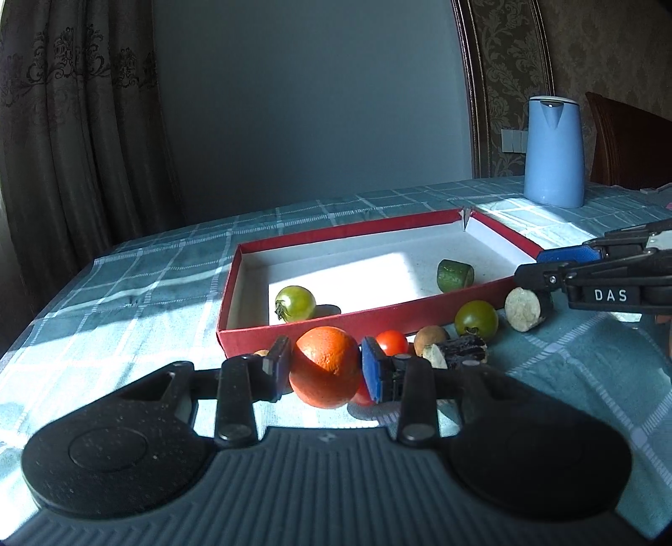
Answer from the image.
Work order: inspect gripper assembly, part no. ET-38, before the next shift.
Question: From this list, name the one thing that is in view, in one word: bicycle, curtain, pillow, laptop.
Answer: Curtain

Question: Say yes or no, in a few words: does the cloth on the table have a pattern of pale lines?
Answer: Yes, it has pale lines.

Question: Between the orange @ (326, 366) and pixel (129, 356), how far is it? Reply in plain English.
Answer: I get 21.2 centimeters.

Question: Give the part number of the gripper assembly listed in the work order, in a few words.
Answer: ET-38

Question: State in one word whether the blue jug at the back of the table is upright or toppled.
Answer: Upright

